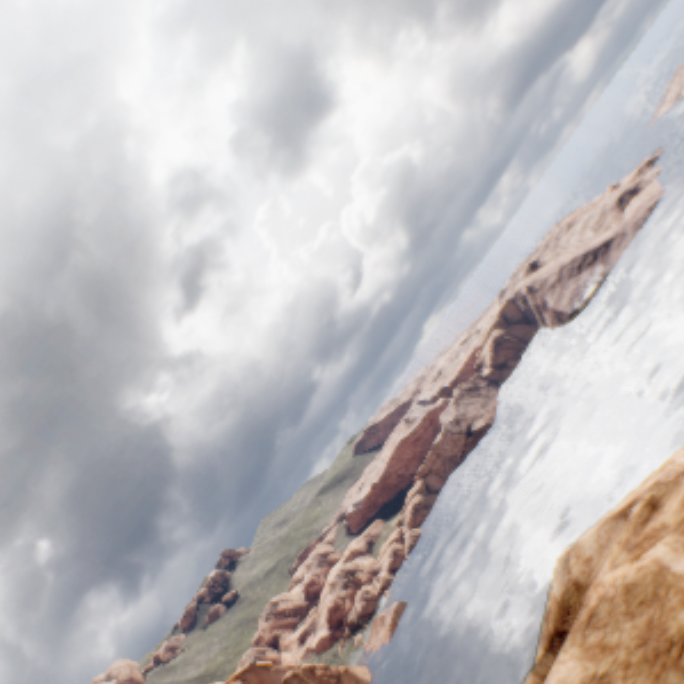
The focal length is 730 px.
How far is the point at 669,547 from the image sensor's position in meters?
3.58

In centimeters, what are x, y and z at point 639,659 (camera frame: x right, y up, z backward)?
(132, -147, -328)

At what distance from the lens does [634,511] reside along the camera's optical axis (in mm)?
4384

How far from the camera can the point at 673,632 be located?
3.16 metres

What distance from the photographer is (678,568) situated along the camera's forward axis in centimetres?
339

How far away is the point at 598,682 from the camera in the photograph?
3.44m

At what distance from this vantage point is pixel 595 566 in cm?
469

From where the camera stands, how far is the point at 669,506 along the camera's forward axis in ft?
12.9

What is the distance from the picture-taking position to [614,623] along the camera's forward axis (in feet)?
12.0

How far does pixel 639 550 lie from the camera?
3.89 meters
